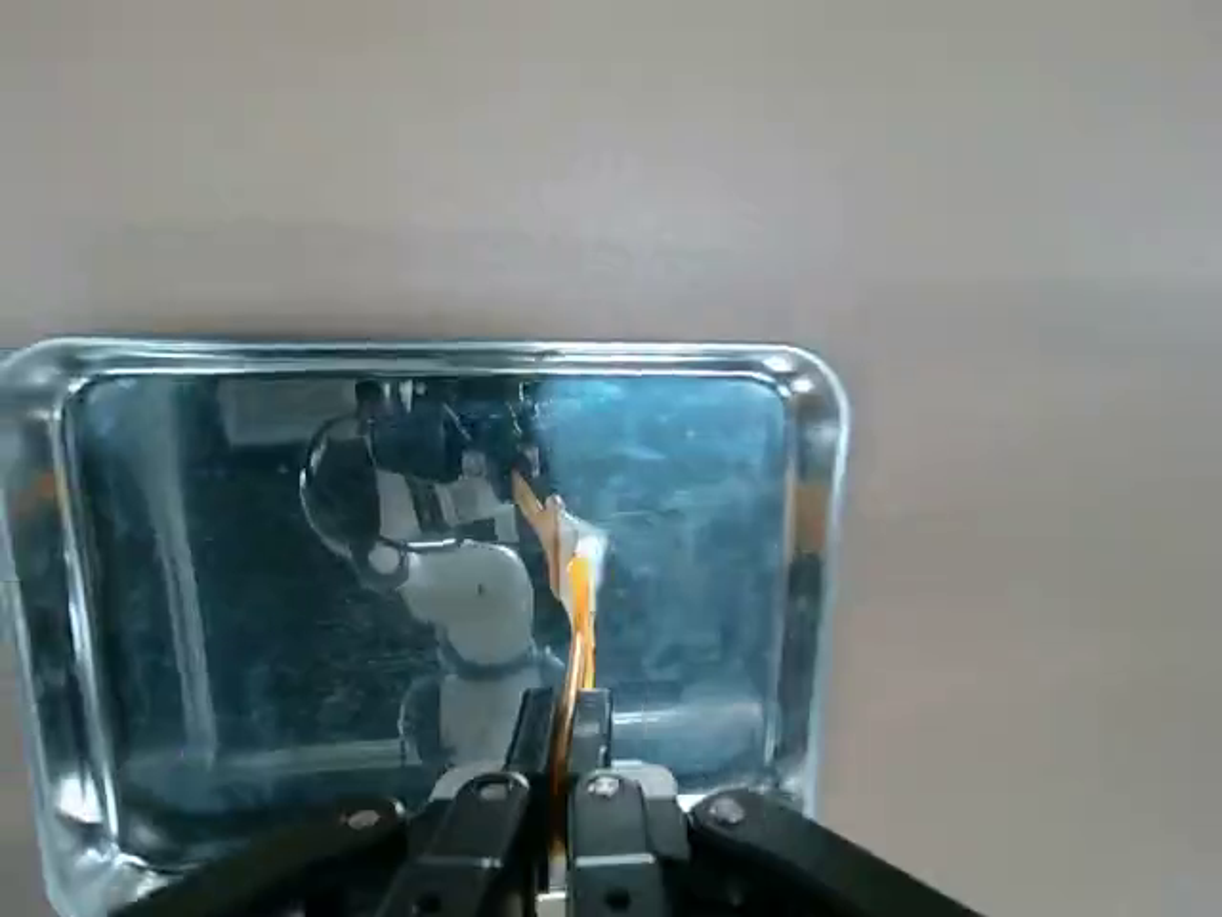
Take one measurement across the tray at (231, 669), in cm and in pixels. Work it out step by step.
Actual size ≈ 27.6 cm
Opposite edges: (12, 627), (820, 627)
Size in the image = 820 − 12 = 808 px
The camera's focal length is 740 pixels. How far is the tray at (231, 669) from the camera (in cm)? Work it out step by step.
Depth = focal length × actual size / size in the image = 740 × 27.6 / 808 = 25.3 cm
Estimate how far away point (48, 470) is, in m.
0.226
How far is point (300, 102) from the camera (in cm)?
22.7
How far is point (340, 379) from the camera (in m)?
0.243
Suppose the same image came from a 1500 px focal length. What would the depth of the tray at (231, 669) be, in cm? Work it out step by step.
Depth = focal length × actual size / size in the image = 1500 × 27.6 / 808 = 51.2 cm
